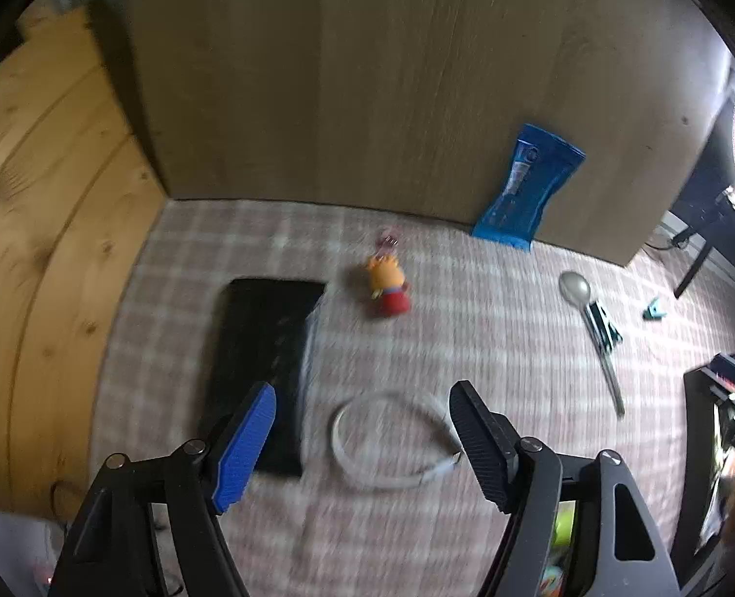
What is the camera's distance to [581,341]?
0.752 ft

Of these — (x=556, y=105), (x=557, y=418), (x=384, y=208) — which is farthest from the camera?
(x=384, y=208)

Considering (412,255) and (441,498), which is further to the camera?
(412,255)

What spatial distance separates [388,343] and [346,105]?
177 millimetres

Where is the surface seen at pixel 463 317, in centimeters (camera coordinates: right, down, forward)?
(7.7, 1.5, 23.1)

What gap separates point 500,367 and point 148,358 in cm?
28.7

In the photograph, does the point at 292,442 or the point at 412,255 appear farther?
the point at 412,255

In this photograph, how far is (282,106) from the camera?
0.182 meters

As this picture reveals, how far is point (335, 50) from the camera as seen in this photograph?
142mm

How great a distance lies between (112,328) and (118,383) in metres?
0.055

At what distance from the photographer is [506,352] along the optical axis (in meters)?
0.221

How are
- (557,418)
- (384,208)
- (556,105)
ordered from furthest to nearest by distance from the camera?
(384,208), (557,418), (556,105)

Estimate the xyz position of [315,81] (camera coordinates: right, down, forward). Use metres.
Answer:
(-0.035, -0.148, 0.164)

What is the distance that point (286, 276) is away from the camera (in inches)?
9.35

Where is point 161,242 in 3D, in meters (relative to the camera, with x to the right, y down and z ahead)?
(-0.204, -0.056, 0.243)

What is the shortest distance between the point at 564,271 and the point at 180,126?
0.386 m

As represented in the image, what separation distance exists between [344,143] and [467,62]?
113 mm

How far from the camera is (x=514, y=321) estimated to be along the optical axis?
0.762 ft

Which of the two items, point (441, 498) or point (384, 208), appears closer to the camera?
point (441, 498)

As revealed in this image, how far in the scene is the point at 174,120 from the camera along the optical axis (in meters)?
0.183

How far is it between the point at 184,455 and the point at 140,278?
0.244 m

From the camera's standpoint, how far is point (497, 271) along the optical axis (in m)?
0.251

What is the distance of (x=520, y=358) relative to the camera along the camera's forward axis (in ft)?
0.721
